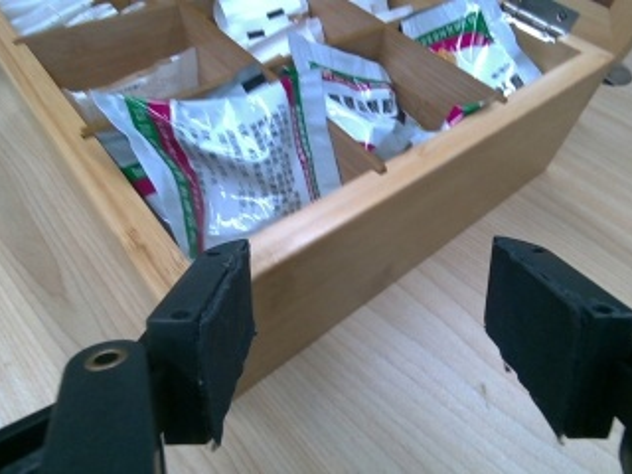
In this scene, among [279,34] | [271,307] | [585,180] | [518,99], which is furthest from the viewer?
[585,180]

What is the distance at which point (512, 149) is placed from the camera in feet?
0.612

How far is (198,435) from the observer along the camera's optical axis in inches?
2.73

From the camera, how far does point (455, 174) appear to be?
0.162 meters

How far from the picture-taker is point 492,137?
16.1 cm

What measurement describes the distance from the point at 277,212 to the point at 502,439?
0.123 metres

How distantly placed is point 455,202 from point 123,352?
0.151 m

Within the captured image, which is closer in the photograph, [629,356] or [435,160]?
[629,356]

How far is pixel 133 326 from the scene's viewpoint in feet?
0.606

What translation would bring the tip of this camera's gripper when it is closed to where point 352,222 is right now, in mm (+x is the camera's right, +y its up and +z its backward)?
(-3, 11, -20)

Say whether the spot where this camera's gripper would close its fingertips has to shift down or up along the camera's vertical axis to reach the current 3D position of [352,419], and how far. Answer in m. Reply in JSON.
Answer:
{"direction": "down", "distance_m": 0.064}

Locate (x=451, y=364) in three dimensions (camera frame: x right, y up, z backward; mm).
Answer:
(58, -54, -180)

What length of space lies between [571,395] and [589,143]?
0.860 ft

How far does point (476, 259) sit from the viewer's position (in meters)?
0.213

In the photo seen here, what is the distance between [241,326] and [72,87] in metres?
0.170

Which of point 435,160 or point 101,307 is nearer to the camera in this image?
point 435,160

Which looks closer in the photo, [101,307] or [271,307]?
[271,307]

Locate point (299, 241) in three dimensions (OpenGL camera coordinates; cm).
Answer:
(-0.5, -0.1, -12.4)

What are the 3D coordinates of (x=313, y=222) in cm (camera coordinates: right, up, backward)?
(-0.1, 0.4, -12.8)

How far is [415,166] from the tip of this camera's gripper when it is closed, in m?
0.049

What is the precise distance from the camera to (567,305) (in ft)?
0.226

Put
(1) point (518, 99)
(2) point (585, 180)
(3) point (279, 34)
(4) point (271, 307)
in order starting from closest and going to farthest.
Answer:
(4) point (271, 307) < (1) point (518, 99) < (3) point (279, 34) < (2) point (585, 180)

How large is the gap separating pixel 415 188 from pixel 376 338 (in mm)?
73

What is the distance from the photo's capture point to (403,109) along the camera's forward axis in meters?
0.214

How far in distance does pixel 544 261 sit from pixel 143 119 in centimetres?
12.3

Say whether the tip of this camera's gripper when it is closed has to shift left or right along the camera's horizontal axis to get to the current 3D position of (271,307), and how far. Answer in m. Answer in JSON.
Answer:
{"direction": "left", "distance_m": 0.028}

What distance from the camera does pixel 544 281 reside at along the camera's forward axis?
7.6 centimetres
